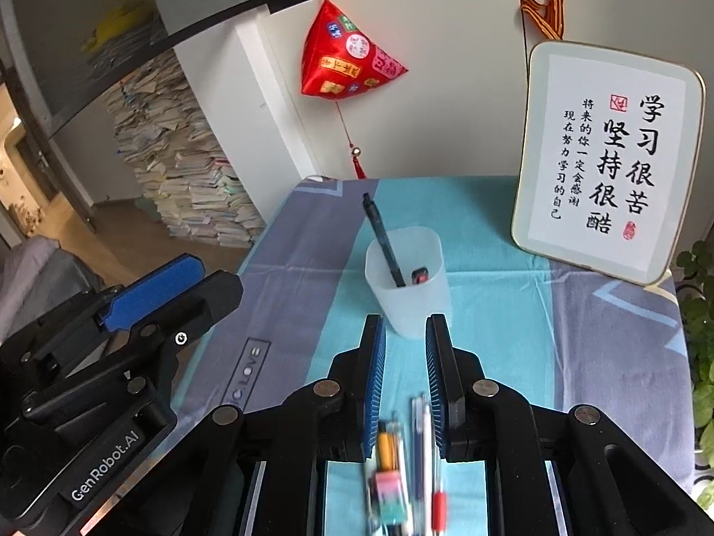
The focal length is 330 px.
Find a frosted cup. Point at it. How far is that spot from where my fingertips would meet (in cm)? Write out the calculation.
Where the fingertips would meet: pixel (409, 330), depth ≈ 12.9 cm
Frosted cup: pixel (407, 307), depth ≈ 29.0 cm
Forward = object depth - fingertip depth = 29.0 - 12.9 = 16.1 cm
Right of the fingertips ≈ 0.0 cm
Down from the fingertips ≈ 2.4 cm
Straight-line distance = √(forward² + right² + down²) = √(16.1² + 0.0² + 2.4²) = 16.3 cm
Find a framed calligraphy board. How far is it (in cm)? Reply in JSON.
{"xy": [612, 135], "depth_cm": 28.1}
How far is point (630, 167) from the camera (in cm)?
28.0
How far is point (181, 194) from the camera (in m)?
1.219
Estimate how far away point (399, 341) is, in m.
0.339
